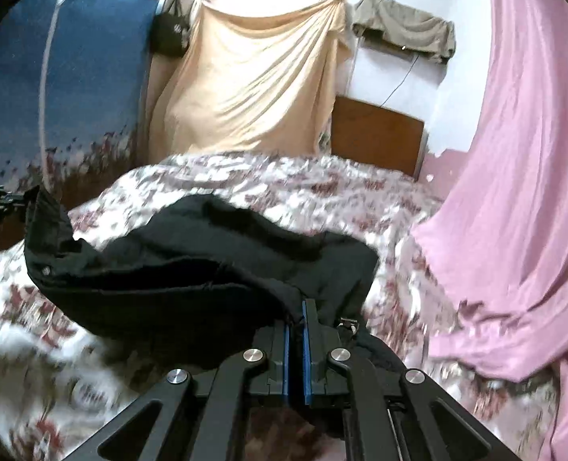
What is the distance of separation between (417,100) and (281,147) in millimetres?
1142

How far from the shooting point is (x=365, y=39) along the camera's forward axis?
1.381 m

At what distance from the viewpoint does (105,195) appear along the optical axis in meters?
0.647

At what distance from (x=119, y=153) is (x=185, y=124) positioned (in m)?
0.441

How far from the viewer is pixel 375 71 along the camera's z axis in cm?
151.3

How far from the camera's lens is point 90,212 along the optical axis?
20.62 inches

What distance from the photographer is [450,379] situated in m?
0.275

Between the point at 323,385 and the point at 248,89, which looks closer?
the point at 323,385

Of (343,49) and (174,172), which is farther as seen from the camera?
(343,49)

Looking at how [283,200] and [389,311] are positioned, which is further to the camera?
[283,200]

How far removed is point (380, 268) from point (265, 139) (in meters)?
1.137

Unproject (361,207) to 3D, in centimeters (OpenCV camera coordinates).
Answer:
(31.0, -9.4, 95.4)

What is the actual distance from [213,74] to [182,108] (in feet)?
1.189

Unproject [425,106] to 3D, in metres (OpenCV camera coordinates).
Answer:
(1.091, -0.989, 1.513)

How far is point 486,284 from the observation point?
1.464 ft

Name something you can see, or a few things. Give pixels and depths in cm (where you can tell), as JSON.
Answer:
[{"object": "bedspread", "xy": [289, 182], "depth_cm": 101.6}, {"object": "black garment", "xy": [194, 254]}, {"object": "beige cloth", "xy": [249, 86], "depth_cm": 141.3}, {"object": "brown wooden headboard", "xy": [373, 134], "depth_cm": 165.7}, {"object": "pink sheet", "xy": [528, 173]}]

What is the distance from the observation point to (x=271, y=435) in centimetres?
20.5

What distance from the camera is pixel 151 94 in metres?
1.301
